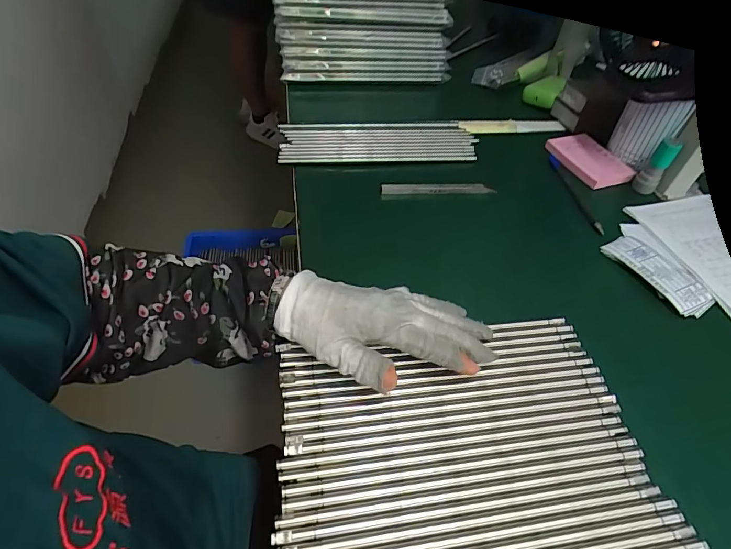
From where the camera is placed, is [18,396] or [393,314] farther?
[393,314]

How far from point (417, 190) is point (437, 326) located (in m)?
0.209

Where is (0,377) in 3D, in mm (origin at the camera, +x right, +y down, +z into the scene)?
(-156, 44, 175)

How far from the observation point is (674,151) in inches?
18.04

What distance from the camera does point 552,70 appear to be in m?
0.693

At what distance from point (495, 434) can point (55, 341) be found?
278 millimetres

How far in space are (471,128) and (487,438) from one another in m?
0.431

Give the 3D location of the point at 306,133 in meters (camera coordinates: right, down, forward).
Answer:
(-0.073, -0.175, 0.508)

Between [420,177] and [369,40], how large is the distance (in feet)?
0.905

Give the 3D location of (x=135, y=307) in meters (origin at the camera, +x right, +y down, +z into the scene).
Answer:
(-0.166, 0.024, 0.297)

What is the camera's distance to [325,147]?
505mm

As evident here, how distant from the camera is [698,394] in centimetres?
33.6

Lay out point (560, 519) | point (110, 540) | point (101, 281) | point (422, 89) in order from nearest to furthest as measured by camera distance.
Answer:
1. point (110, 540)
2. point (560, 519)
3. point (101, 281)
4. point (422, 89)

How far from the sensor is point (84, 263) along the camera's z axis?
29.4 cm

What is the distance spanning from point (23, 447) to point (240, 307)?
0.464 feet

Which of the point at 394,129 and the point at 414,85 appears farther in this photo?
the point at 414,85

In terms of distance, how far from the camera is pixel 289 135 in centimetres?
52.2

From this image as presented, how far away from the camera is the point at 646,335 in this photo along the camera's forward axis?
37.1 cm

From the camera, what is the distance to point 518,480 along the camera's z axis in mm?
270

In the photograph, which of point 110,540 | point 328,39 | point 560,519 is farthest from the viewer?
point 328,39

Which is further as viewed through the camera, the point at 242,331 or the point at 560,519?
the point at 242,331

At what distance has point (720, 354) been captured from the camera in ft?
1.163

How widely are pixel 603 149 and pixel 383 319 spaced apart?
17.40 inches
